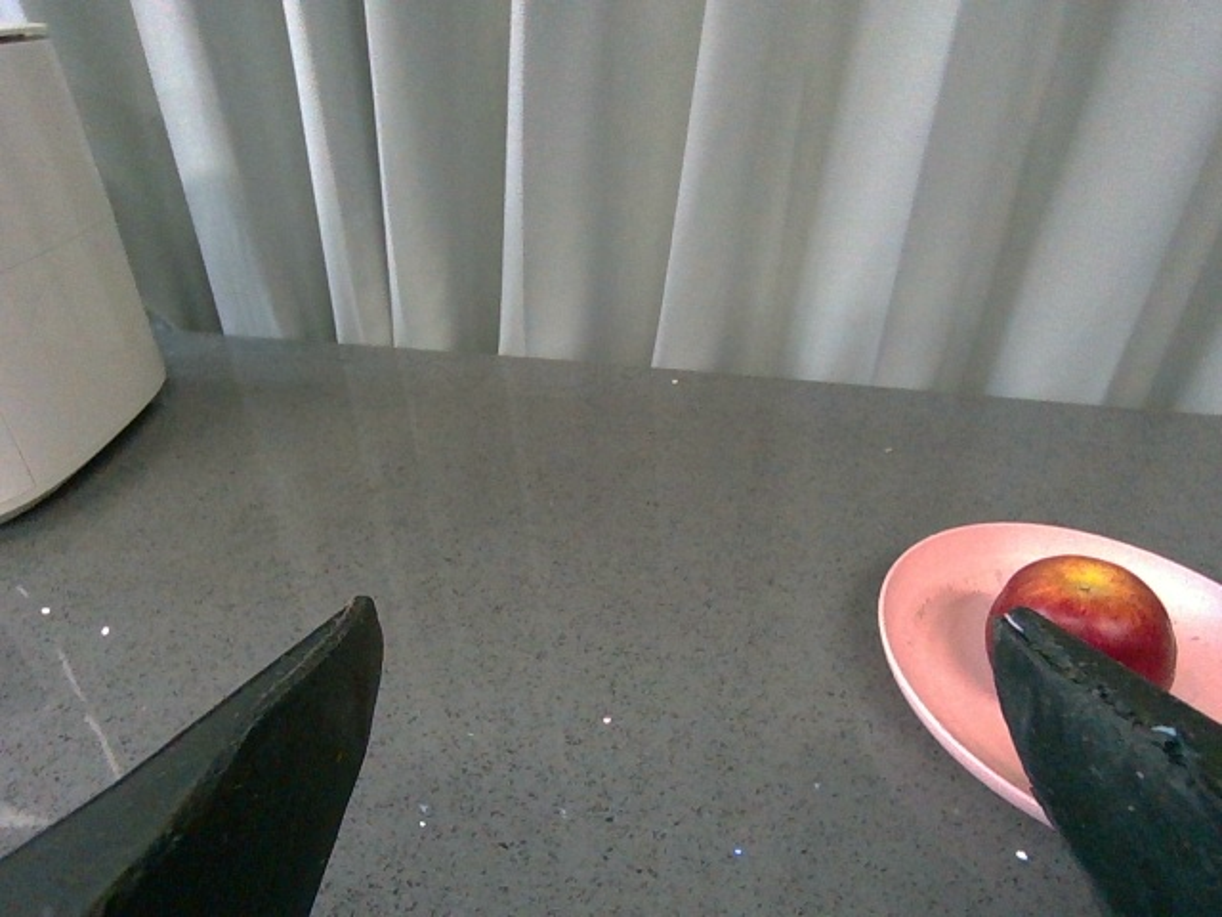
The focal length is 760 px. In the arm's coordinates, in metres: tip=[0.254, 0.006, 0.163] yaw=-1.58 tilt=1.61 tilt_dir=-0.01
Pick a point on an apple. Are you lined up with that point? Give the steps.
Apple: at (1093, 597)
Going straight down, the gripper lands: below the image
Error right in the image ≈ 0.225 m
Error up in the image ≈ 0.209 m
Image right, in the arm's axes = (cos(yaw), sin(yaw)) = (cos(-1.58), sin(-1.58)) = (-0.009, -1.000)
Image up, in the arm's axes = (-sin(yaw), cos(yaw)) = (1.000, -0.009)
Move = error right × image right + error up × image up = 0.225 × (-0.009, -1.000) + 0.209 × (1.000, -0.009) = (0.207, -0.227) m
New position = tip + move = (0.254, 0.006) + (0.207, -0.227) = (0.461, -0.221) m
Length of the move = √(0.207² + (-0.227)²) = 0.307 m
Lined up (within 0.02 m)? 0.307 ≥ 0.02, so no
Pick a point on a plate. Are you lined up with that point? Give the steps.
Plate: at (944, 583)
Going straight down, the gripper lands: below the image
Error right in the image ≈ 0.202 m
Error up in the image ≈ 0.298 m
Image right, in the arm's axes = (cos(yaw), sin(yaw)) = (cos(-1.58), sin(-1.58)) = (-0.009, -1.000)
Image up, in the arm's axes = (-sin(yaw), cos(yaw)) = (1.000, -0.009)
Move = error right × image right + error up × image up = 0.202 × (-0.009, -1.000) + 0.298 × (1.000, -0.009) = (0.296, -0.205) m
New position = tip + move = (0.254, 0.006) + (0.296, -0.205) = (0.550, -0.199) m
Length of the move = √(0.296² + (-0.205)²) = 0.360 m
Lined up (within 0.02 m)? 0.360 ≥ 0.02, so no
